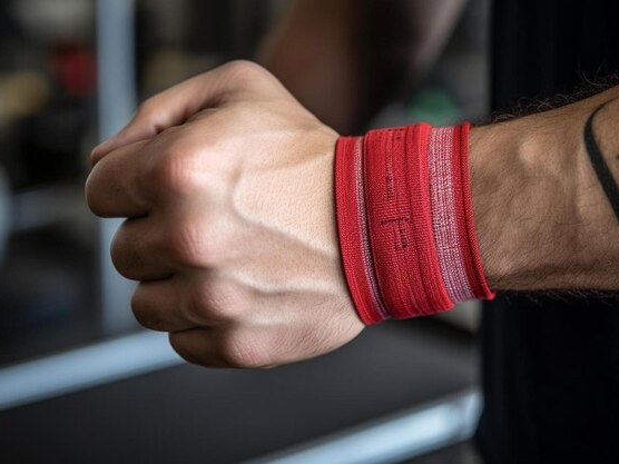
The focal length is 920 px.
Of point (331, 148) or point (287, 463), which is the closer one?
point (331, 148)

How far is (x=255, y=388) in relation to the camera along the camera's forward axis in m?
2.13

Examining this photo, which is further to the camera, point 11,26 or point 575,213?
point 11,26

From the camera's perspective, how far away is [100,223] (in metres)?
2.51

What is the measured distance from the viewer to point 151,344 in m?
2.32

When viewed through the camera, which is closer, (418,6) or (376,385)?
(418,6)

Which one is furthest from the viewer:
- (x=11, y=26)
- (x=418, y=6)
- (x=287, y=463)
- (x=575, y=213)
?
(x=11, y=26)

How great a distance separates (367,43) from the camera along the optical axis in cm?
99

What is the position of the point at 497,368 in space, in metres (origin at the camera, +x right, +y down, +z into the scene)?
(0.20, 0.14, 0.97)

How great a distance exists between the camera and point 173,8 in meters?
2.68

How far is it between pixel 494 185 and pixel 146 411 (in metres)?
1.58

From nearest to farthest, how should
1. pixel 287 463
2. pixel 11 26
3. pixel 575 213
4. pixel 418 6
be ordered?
pixel 575 213 → pixel 418 6 → pixel 287 463 → pixel 11 26

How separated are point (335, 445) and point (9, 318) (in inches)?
39.8

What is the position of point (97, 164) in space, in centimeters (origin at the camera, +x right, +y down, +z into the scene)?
(-15, -5, 67)

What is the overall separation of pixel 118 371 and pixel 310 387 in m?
0.47

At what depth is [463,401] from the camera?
2156mm

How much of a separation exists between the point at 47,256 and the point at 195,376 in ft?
2.52

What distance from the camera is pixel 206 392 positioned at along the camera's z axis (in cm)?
210

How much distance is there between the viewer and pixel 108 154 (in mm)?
678

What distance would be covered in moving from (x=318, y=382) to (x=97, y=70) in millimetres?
1005

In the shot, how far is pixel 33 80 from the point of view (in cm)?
255

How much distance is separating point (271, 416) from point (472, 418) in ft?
1.58

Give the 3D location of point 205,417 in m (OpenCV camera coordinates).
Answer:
(-0.23, 0.40, 2.01)
